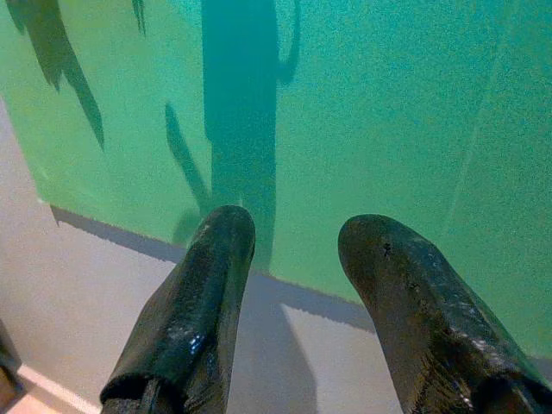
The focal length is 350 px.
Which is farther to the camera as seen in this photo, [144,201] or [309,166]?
[144,201]

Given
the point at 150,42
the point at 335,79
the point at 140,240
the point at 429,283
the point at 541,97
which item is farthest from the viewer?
the point at 140,240

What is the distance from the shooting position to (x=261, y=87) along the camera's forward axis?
0.716 feet

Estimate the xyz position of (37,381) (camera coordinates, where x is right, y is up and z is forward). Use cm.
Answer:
(-50.9, -38.0, 74.9)

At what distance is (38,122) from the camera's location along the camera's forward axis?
319 mm

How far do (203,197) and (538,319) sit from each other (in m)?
0.238

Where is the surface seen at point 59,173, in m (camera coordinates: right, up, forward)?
(-0.211, 0.030, 0.341)

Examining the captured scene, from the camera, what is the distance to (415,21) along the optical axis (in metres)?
0.173

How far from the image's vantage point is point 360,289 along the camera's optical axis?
9.4cm

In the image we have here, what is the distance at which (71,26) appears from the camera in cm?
25.6

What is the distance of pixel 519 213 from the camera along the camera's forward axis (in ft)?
0.623

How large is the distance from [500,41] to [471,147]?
2.04 inches

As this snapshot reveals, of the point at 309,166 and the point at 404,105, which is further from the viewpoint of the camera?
the point at 309,166

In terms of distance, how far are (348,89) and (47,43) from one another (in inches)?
9.40

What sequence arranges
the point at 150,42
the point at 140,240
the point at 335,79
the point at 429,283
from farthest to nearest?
the point at 140,240
the point at 150,42
the point at 335,79
the point at 429,283

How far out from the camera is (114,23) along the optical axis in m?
0.241

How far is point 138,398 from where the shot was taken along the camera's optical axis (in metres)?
0.055

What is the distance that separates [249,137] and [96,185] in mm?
177

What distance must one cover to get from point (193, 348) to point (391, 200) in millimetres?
183

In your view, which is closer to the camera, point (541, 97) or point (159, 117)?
point (541, 97)

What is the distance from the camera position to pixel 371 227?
8.7 cm

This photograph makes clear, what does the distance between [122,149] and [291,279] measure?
0.175m

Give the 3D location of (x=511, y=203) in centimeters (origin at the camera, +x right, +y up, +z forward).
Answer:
(12.9, 0.1, 19.0)
